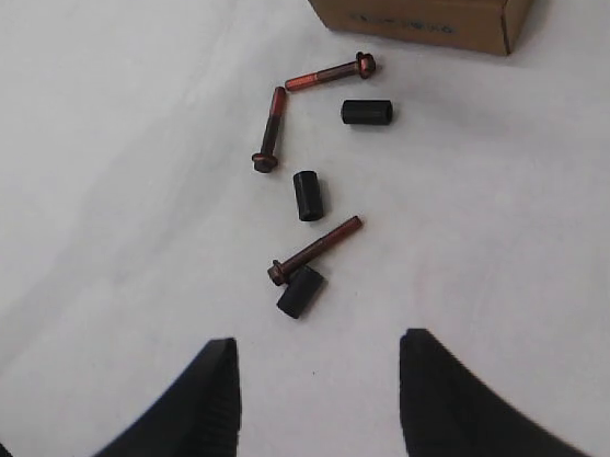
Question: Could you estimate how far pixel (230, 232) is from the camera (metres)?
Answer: 0.394 m.

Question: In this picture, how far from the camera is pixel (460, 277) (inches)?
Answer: 12.5 in.

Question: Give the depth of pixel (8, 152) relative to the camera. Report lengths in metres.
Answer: 0.531 m.

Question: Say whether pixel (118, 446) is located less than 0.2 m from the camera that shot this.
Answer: Yes.

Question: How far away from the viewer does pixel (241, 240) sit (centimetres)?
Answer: 38.9 cm.

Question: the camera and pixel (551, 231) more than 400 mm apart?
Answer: No.

